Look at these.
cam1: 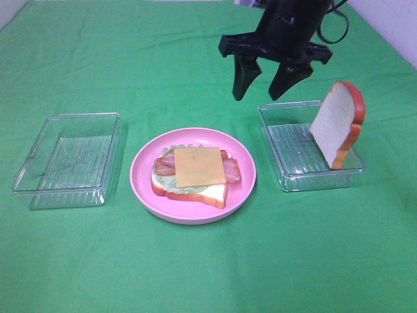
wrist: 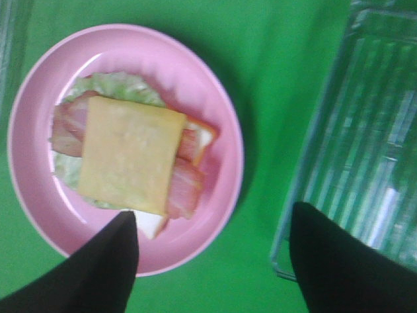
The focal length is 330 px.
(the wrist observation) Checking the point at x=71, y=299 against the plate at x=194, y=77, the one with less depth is the point at x=71, y=299.
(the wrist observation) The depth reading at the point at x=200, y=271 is 12.3 inches.
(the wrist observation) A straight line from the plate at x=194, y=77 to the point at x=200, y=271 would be 6.9 inches long.
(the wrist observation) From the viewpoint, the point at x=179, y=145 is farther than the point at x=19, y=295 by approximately 7.6 inches.
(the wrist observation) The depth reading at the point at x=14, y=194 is 13.6 inches.
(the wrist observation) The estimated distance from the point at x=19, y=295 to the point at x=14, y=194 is 12.5 inches.
